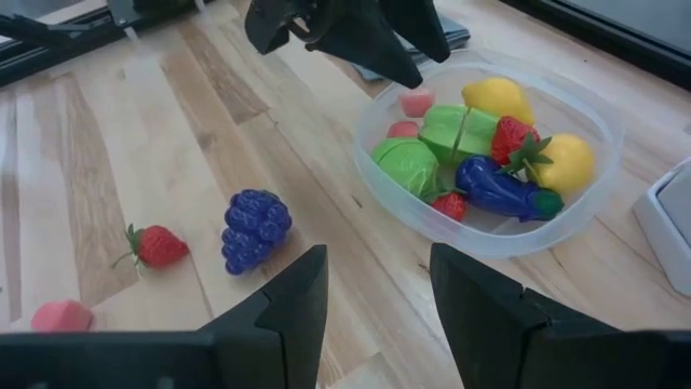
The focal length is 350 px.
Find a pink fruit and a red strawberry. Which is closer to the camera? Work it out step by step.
Pink fruit: pixel (404, 129), depth ≈ 29.1 cm
Red strawberry: pixel (449, 203), depth ≈ 24.1 cm
Comparison: 24.1 < 29.1
Closer: red strawberry
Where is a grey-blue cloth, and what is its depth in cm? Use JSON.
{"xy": [457, 32], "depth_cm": 39.0}
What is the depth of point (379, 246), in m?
0.27
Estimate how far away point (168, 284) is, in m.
0.27
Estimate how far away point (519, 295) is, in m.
0.07
